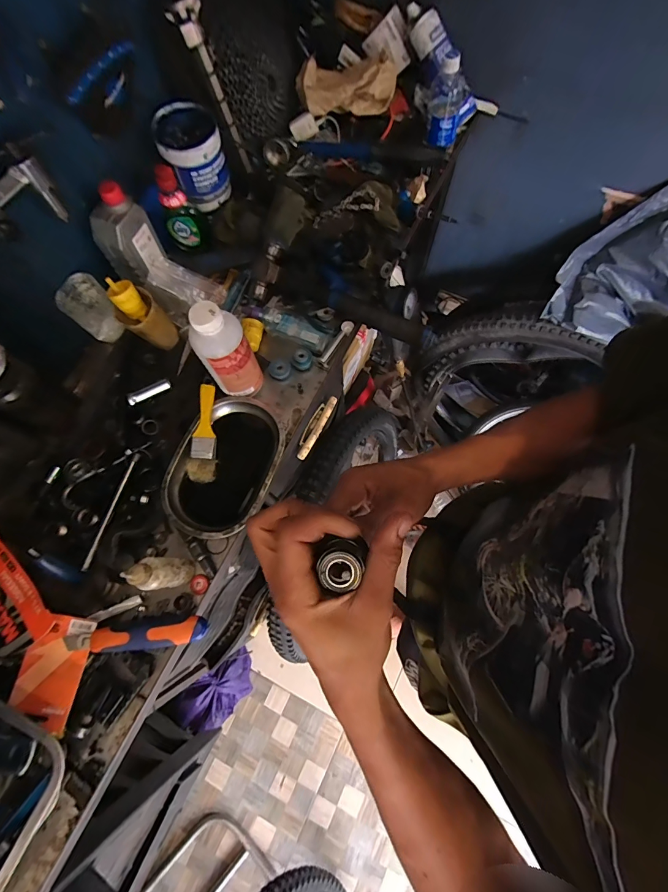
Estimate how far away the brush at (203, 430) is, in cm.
59.3
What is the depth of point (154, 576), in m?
0.480
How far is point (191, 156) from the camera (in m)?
0.593
